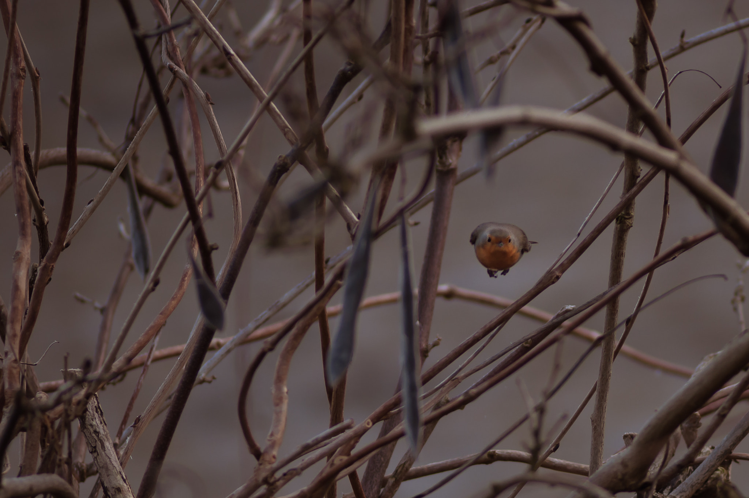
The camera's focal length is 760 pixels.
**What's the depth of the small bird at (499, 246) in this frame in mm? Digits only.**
870

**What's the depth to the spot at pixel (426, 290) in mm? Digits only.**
595

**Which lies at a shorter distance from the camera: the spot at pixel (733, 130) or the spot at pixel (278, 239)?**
spot at pixel (278, 239)

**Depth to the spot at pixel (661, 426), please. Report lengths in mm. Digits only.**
496

